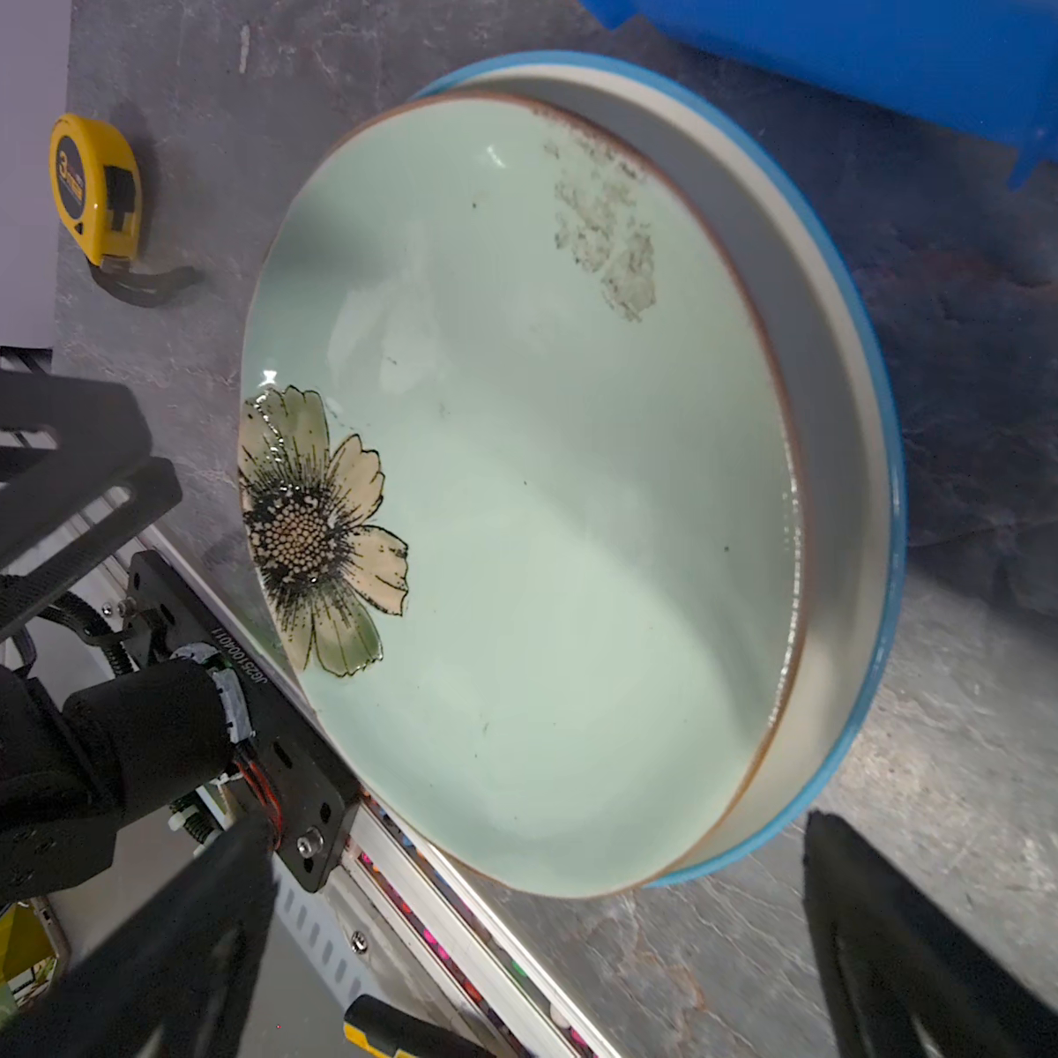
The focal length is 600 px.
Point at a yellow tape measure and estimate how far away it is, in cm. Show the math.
Location: (96, 174)
Endpoints: (70, 232), (143, 193)
Apparent span = √((143 - 70)² + (232 - 193)²) = 83 px
Physical span ≈ 4.2 cm
Distance = focal length · physical span / apparent span = 600 · 4.2 / 83 = 30.4 cm
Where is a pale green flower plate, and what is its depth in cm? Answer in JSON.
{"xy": [519, 494], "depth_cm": 16.4}
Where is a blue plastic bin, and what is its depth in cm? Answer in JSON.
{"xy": [1024, 68], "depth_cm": 8.4}
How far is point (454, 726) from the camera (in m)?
0.191
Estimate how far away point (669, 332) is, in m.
0.122
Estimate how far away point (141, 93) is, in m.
0.298
